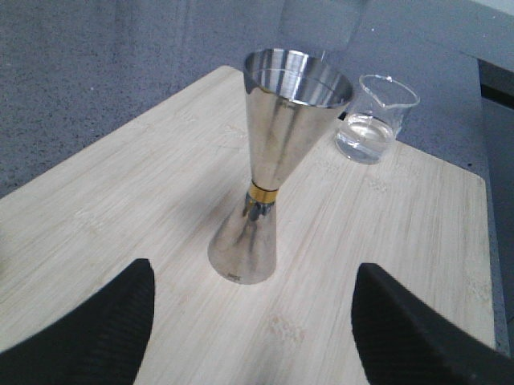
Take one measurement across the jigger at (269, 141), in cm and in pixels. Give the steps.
Actual size ≈ 12.3 cm
Opposite edges: (214, 267), (308, 55)
Size in the image = sqrt((308 - 214)^2 + (267 - 55)^2) = 232 px
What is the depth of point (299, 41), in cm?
58.3
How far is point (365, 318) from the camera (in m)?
0.11
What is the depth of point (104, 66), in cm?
39.3
